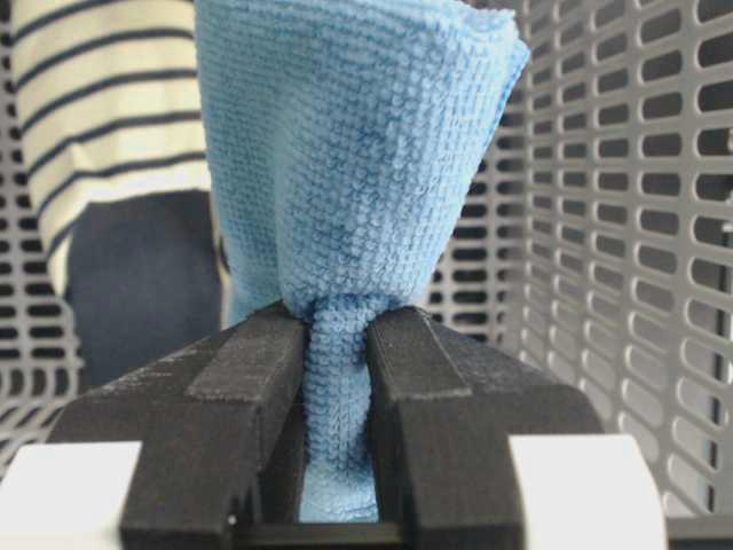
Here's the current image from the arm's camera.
Is the spot at pixel [497, 324] nearer the camera than the spot at pixel [619, 376] is? Reply YES or NO.
NO
Find the depth of the spot at pixel [186, 191]. Use a full sentence.
Measured from the camera, the spot at pixel [186, 191] is 33.1 cm away.
How far is the spot at pixel [619, 376] located from the spot at pixel [201, 177]? Use a full sentence.
The actual distance between the spot at pixel [619, 376] and the spot at pixel [201, 177] is close to 21.2 cm.
How far from the spot at pixel [50, 185] is the spot at pixel [186, 191]? Use a full sentence.
The spot at pixel [186, 191] and the spot at pixel [50, 185] sit about 5.8 cm from each other.
From the spot at pixel [497, 324], how far is the spot at pixel [92, 70]? Use a full sentence.
The spot at pixel [497, 324] and the spot at pixel [92, 70] are 29.8 cm apart.
